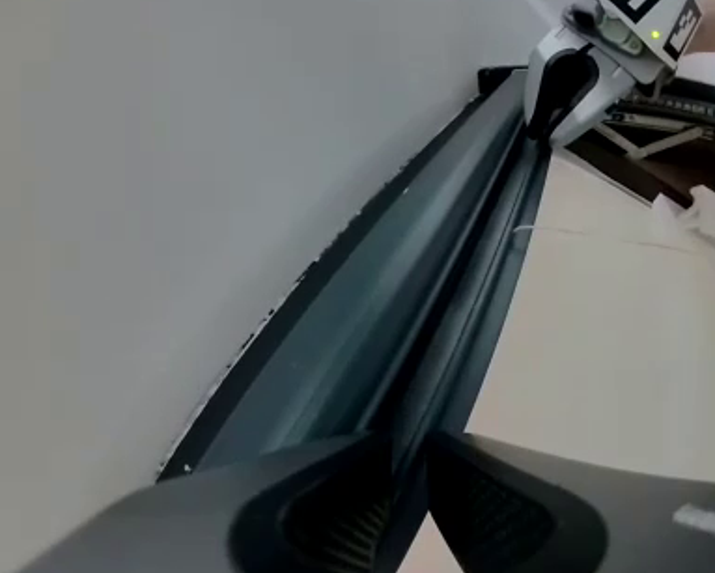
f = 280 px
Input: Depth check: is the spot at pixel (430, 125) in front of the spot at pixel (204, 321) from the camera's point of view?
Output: No
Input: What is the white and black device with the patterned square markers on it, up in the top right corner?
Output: A robot gripper
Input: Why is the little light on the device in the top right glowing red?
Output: The little light isn't red; it's glowing yellow-green.
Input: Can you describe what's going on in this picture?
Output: Seen from a wrist or hand-held camera, two dark gripper fingers at the bottom are at one end of a long, dark, grooved strip. Another gripper, white and black with patterned markers, is at the far end of the strip. A plain grey surface lies to the left and a pale beige one to the right.
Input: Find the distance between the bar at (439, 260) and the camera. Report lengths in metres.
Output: 0.143 metres
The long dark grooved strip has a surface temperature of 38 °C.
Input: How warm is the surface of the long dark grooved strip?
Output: The surface of the long dark grooved strip is at 38 °C.
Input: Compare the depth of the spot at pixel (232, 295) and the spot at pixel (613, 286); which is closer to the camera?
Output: The spot at pixel (232, 295)
